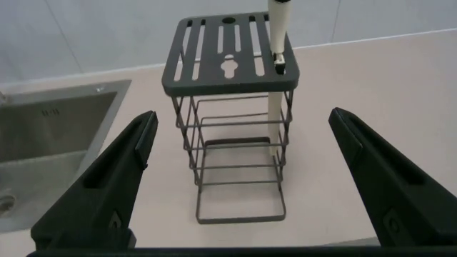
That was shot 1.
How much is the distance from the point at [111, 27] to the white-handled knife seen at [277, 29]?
58.0cm

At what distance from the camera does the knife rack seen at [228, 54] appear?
20.7cm

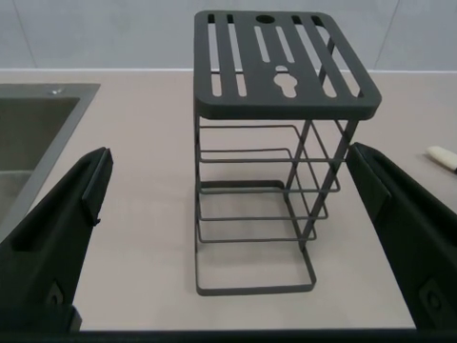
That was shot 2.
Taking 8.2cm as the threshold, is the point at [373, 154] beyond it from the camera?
yep

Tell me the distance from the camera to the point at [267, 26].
23.7cm

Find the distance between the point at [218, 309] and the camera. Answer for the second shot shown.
28.1cm

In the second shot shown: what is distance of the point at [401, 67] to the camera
72.5cm

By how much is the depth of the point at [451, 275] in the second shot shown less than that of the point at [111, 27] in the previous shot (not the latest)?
53.0cm

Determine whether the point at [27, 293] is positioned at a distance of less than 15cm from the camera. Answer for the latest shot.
yep

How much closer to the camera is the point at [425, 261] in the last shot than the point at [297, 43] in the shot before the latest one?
60.4cm

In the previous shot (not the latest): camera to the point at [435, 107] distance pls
43.6cm

